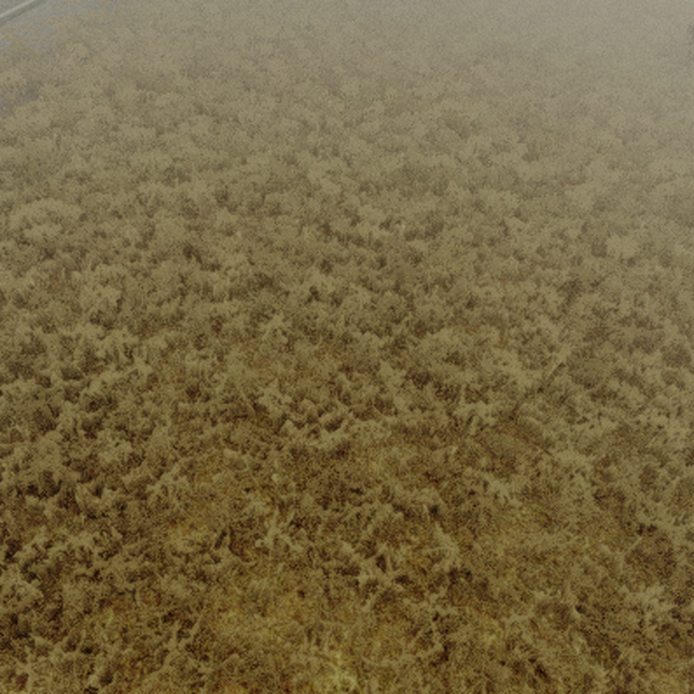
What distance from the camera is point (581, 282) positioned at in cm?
1071

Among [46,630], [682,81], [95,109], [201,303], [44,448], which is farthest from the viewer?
[682,81]

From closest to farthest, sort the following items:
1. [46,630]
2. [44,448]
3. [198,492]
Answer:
1. [46,630]
2. [44,448]
3. [198,492]

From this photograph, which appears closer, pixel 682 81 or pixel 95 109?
pixel 95 109

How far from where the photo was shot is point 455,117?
14159 mm

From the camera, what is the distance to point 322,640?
6.04 metres

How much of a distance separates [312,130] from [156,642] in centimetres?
1194

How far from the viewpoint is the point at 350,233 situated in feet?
35.6

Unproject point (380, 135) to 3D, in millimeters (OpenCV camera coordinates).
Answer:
(823, -5323, 13783)

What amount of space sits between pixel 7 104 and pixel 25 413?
10175 millimetres

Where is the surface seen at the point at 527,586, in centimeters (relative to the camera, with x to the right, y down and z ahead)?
(210, 279, 677)

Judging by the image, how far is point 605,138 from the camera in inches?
559

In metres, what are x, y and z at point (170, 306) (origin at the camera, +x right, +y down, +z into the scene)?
(-2.87, -0.67, 8.96)

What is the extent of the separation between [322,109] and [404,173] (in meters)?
3.46

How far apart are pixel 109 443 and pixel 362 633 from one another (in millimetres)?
3959

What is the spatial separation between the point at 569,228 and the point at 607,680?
27.5ft

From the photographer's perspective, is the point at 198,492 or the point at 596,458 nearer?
the point at 198,492

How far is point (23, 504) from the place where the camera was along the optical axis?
675 centimetres

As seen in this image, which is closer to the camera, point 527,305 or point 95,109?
point 527,305

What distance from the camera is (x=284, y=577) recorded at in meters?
6.54

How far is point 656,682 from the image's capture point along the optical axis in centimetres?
622

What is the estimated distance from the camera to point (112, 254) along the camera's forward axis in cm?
983

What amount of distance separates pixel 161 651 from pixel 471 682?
318 centimetres
